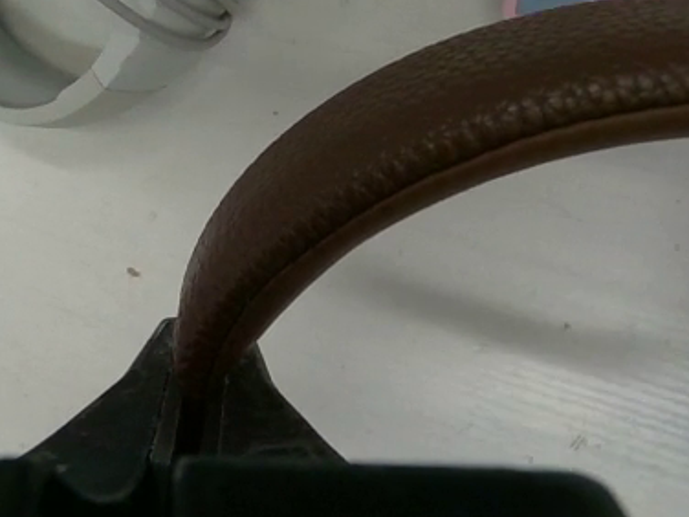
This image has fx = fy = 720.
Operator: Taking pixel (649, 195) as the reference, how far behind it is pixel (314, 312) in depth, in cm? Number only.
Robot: 4
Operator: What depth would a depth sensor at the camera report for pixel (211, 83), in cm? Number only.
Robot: 30
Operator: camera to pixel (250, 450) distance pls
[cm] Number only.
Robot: 8
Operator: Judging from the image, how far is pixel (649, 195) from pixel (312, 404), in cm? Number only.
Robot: 15
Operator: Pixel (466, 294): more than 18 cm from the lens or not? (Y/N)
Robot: Y.
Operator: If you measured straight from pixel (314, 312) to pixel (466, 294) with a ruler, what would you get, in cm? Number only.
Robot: 6
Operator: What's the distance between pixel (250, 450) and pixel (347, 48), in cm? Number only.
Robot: 23
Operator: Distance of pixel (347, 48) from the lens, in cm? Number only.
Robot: 28
